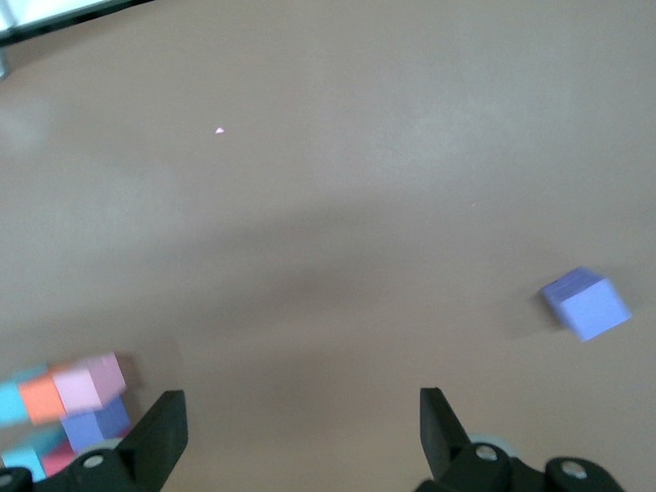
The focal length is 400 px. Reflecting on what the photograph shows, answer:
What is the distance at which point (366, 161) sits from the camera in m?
0.526

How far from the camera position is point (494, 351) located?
55.4 centimetres

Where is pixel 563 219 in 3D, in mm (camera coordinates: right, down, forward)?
(302, -36, 510)

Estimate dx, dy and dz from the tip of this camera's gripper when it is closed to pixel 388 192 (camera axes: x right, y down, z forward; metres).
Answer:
(0.089, -0.134, 0.366)

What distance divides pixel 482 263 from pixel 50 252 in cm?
64.1

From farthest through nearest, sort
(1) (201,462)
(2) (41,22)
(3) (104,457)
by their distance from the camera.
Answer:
(1) (201,462)
(2) (41,22)
(3) (104,457)

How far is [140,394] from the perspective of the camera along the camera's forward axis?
0.638 metres

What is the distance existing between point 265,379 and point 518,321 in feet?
1.232

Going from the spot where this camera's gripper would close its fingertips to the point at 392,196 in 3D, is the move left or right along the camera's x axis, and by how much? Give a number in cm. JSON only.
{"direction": "right", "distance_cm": 9.3}

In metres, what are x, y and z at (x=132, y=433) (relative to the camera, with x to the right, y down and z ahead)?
(-0.058, 0.055, 0.116)

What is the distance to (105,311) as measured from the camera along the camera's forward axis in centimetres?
61.6

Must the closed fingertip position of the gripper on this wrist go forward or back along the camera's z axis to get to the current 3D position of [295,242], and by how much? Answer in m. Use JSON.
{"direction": "forward", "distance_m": 0.394}

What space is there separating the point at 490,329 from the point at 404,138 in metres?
0.287

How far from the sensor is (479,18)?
1.567 feet

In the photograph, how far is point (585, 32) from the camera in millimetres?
467

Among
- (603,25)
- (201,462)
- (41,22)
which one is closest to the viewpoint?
(603,25)

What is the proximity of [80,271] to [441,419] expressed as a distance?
0.642 m

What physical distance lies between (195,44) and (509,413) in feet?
2.213

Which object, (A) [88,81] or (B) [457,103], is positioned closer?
(B) [457,103]

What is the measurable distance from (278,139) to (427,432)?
1.511 feet

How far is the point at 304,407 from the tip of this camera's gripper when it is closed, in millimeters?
479

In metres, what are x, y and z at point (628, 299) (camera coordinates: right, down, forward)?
(0.395, 0.069, 0.520)

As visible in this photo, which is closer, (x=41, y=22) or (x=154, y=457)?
(x=154, y=457)

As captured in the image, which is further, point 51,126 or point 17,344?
point 17,344

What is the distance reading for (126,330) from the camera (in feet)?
2.029

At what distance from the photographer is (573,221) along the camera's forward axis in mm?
509

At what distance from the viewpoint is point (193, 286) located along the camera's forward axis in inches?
23.22
